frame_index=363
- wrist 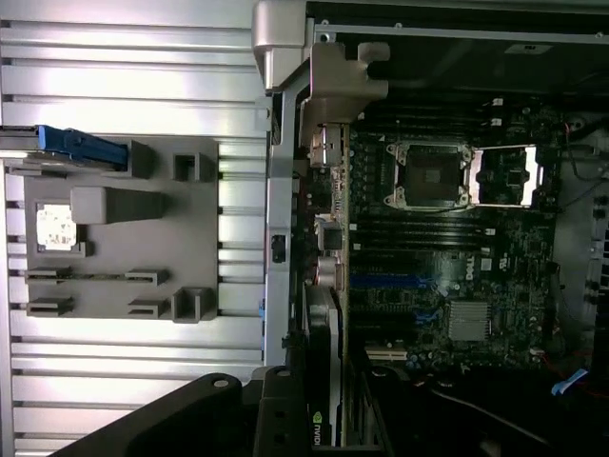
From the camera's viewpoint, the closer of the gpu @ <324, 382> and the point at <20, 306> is the gpu @ <324, 382>.
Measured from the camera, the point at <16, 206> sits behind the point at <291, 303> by 15.9cm.
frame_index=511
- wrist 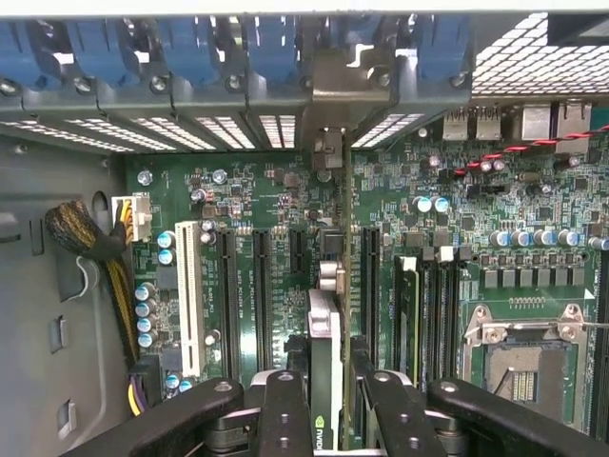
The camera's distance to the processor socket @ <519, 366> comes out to 22.5cm.
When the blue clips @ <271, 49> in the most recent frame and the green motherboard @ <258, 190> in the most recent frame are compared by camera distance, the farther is the green motherboard.
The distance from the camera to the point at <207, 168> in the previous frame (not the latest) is 41.0cm.
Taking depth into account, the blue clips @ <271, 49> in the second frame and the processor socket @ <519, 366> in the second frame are 23.0cm apart.
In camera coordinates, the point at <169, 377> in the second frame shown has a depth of 21.7cm.
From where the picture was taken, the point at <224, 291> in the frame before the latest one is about 44.1cm away.
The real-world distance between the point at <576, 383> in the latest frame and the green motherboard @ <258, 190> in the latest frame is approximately 22.7cm.
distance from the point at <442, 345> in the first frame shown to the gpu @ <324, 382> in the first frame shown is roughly 33.6cm
